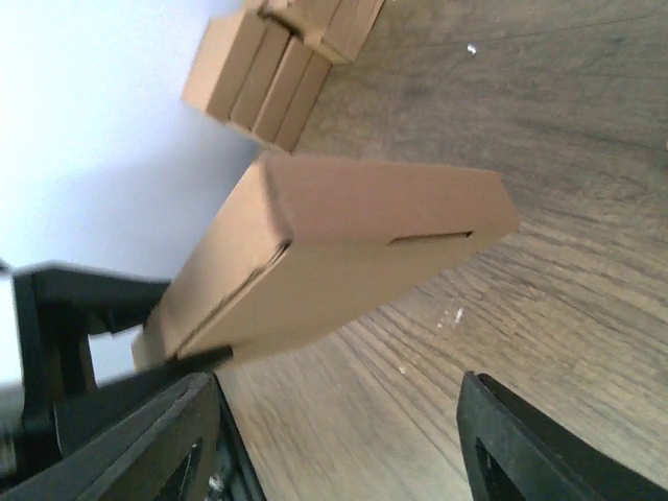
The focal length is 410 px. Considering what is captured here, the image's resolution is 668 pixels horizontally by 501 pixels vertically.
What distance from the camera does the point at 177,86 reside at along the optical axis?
2.151 feet

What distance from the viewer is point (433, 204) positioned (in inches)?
6.16

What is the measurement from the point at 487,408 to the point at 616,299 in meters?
0.179

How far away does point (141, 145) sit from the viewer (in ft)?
2.170

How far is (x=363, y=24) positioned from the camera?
497 mm

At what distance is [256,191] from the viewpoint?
12.1 centimetres

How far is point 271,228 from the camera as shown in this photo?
4.54 inches

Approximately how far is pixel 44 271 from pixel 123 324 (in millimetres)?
52

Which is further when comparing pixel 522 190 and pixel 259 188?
pixel 522 190

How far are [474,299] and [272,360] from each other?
0.863 feet

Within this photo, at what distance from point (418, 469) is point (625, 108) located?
0.265m

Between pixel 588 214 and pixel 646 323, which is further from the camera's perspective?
pixel 588 214

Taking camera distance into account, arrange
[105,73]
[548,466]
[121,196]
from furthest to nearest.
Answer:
[121,196], [105,73], [548,466]

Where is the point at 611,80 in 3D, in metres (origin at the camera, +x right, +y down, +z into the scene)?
(0.174, -0.105, 0.250)

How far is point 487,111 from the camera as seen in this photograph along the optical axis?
32.0 cm

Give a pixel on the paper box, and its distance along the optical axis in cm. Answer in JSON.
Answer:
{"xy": [355, 252], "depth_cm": 13.6}

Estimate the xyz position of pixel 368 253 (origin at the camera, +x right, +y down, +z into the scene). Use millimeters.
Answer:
(13, 1, 141)

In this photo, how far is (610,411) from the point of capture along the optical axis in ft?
0.667
